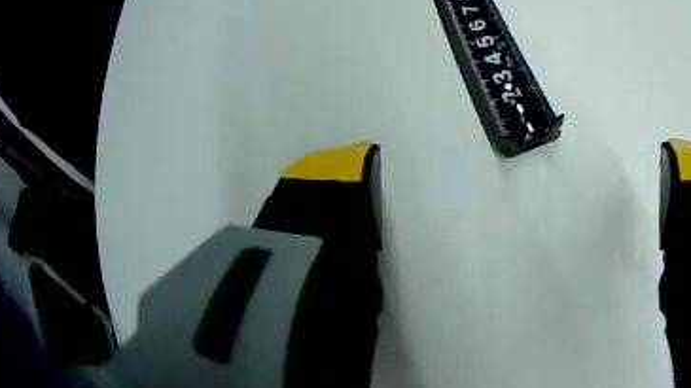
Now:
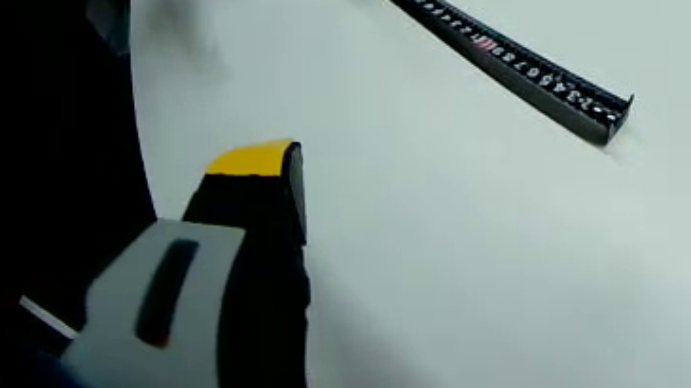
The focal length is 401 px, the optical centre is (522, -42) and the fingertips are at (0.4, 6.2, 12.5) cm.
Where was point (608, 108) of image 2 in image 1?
[531, 114]
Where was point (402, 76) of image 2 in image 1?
out of view
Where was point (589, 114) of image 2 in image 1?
[504, 113]
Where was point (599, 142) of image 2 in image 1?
[502, 152]
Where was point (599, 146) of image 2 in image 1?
[502, 155]
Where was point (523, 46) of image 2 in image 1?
out of view
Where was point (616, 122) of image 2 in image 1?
[529, 138]
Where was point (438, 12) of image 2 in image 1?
out of view
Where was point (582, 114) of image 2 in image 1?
[494, 108]
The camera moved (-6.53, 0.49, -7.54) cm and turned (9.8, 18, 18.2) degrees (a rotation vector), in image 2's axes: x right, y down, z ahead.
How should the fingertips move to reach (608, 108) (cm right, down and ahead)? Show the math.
Match in image 1: (531, 114)
Lens distortion: small
Without the rotation = (531, 114) rotated by (-9.8, -18, -18.2) degrees = (466, 213)
Disparity in x = 466 - 608 = -142 px
Pixels from centre = 466 - 522 = -56 px
Depth = (focal length * move right - pixels from centre * move ahead) / disparity = (401 * (-6.53) - (-56) * (-7.54)) / (-142) = (-2618.53 - 422.24) / (-142) = -3040.77 / (-142) = 21.4 cm
Right of the camera: about 4.9 cm
Down from the camera: about 8.6 cm
From the fingertips = (right, down, depth) - fingertips = (4.9, 8.6, 21.4) - (0.4, 6.2, 12.5) = (4.5, 2.4, 8.9) cm
If I closed now, would that point be between the fingertips? no
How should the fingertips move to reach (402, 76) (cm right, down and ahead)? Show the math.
Match in image 1: out of view, so can't triangulate
Depth by eye: about 24.9 cm
Right of the camera: about -8.0 cm
Down from the camera: about 7.8 cm
From the fingertips = (right, down, depth) - fingertips = (-8.0, 7.8, 24.9) - (0.4, 6.2, 12.5) = (-8.4, 1.6, 12.4) cm
If I closed now, would that point be between the fingertips? no
